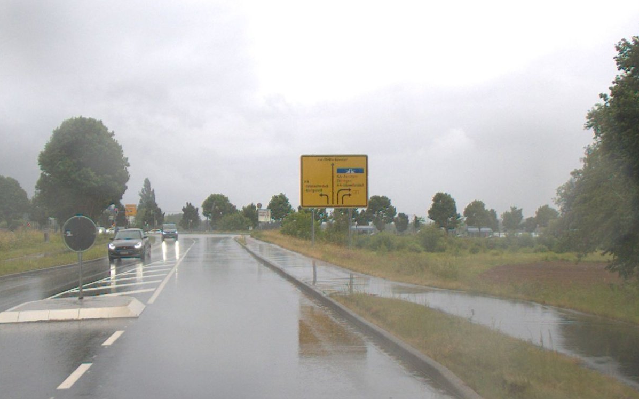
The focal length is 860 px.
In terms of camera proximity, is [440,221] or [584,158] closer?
[584,158]

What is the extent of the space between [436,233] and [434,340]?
3518 centimetres

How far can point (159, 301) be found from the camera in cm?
1797

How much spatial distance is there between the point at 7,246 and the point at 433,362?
142 feet

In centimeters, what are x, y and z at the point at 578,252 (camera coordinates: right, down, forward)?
(1090, 212, 3730)

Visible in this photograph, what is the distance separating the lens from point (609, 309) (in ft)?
49.4

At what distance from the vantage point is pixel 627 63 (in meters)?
24.5

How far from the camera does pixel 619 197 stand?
24.6 m

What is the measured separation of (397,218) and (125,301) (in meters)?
31.1

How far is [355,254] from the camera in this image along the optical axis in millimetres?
32335

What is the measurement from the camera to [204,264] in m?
45.6

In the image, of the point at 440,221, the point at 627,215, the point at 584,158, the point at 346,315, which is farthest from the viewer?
the point at 440,221

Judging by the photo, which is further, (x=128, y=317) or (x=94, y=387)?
(x=128, y=317)

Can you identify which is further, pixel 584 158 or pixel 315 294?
pixel 584 158

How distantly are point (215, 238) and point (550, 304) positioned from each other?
3037cm

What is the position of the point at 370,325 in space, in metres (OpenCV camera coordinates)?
(0.75, 1.80, 12.95)

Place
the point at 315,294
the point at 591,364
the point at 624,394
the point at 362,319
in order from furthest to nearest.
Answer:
the point at 315,294 → the point at 362,319 → the point at 591,364 → the point at 624,394

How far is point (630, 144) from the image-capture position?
2279 cm

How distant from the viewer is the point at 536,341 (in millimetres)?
10919

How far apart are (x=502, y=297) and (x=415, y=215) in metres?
27.7

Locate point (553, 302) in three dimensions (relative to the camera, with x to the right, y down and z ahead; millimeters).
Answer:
(4492, 1897, 16968)

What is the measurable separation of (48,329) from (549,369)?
29.4ft

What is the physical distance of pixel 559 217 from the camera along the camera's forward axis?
3837cm
